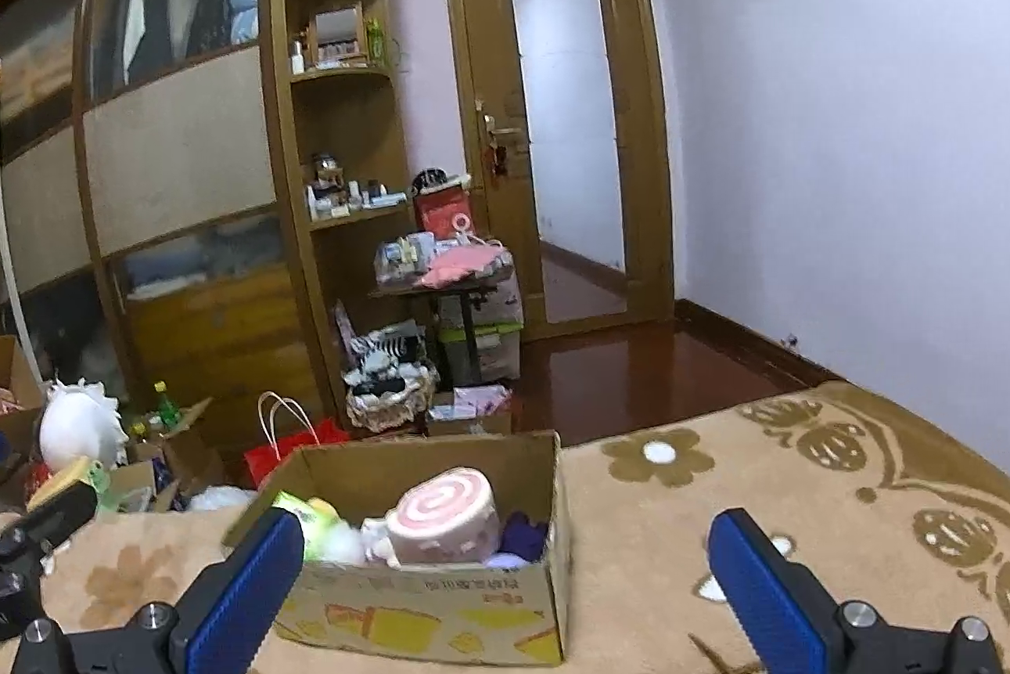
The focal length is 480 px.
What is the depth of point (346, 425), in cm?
138.7
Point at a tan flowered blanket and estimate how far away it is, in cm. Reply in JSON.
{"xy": [666, 636], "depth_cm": 29.2}
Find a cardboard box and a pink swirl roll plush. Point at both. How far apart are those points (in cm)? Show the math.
Cardboard box: pixel (431, 614), depth ~ 27.8 cm
Pink swirl roll plush: pixel (443, 519), depth ~ 29.8 cm
Difference in the image plane ~ 6.1 cm
Depth difference = 29.8 - 27.8 = 2.0 cm
Distance = sqrt(difference in the image plane**2 + depth difference**2) = sqrt(6.1**2 + 2.0**2) = 6.4 cm
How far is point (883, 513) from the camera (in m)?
0.336
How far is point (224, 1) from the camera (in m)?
0.911
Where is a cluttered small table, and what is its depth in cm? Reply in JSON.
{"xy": [446, 275], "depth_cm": 118.9}
